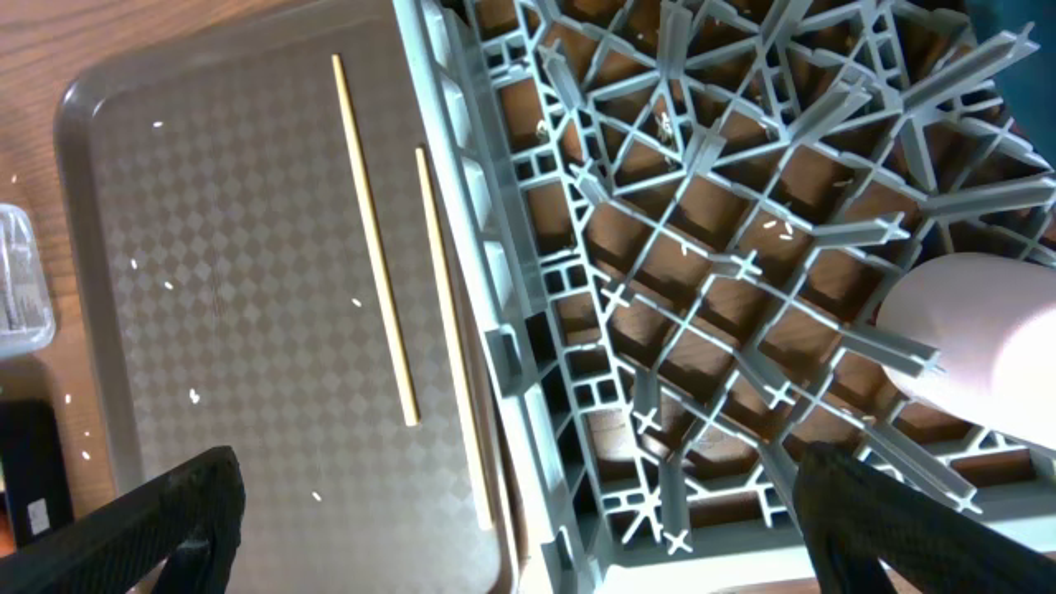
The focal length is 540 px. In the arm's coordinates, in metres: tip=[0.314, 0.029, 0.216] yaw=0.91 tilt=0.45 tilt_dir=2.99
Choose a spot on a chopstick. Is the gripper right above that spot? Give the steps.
Chopstick: pixel (375, 249)
Spot straight below the gripper: (610, 343)
Gap right in the image ≈ -0.150 m
Gap up in the image ≈ 0.052 m
Image right, in the arm's axes = (cos(yaw), sin(yaw)) = (cos(0.91), sin(0.91)) = (0.614, 0.790)
Image up, in the arm's axes = (-sin(yaw), cos(yaw)) = (-0.790, 0.614)
Move = gap right × image right + gap up × image up = -0.150 × (0.614, 0.790) + 0.052 × (-0.790, 0.614) = (-0.133, -0.087) m
Target = tip + move = (0.314, 0.029) + (-0.133, -0.087) = (0.181, -0.058) m
Distance to move = √((-0.133)² + (-0.087)²) = 0.159 m
Lined up (within 0.02 m)? 0.159 ≥ 0.02, so no
